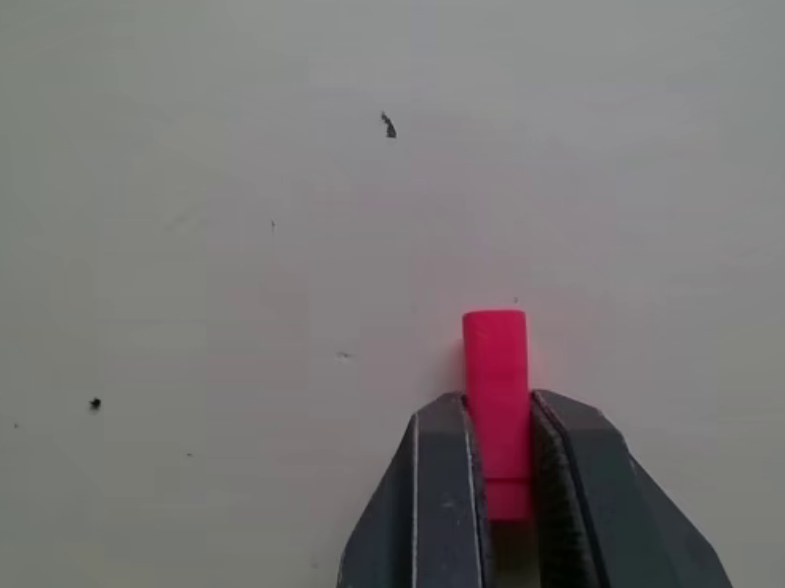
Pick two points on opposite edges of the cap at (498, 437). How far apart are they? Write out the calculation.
Physical span ≈ 3.2 cm
Edge pixels: (494, 310), (502, 520)
Span in pixels = √((502 − 494)² + (520 − 310)²) = 210 px
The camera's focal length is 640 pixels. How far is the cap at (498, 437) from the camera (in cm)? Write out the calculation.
Distance = focal length × physical span ÷ span in pixels = 640 × 3.2 ÷ 210 = 9.8 cm
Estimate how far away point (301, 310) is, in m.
0.120
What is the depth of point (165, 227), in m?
0.125
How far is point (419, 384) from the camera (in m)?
0.117
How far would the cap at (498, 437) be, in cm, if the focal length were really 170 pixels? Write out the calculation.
Distance = focal length × physical span ÷ span in pixels = 170 × 3.2 ÷ 210 = 2.6 cm
